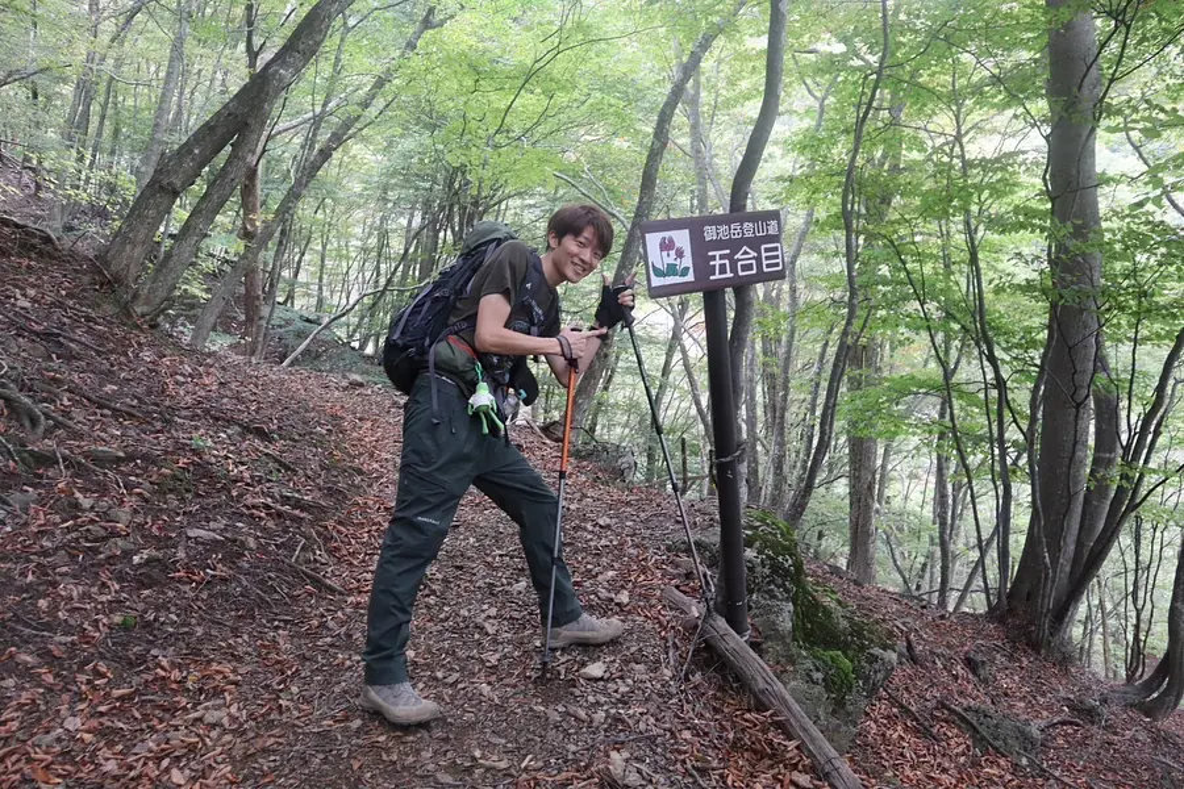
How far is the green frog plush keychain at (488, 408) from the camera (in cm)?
296.7
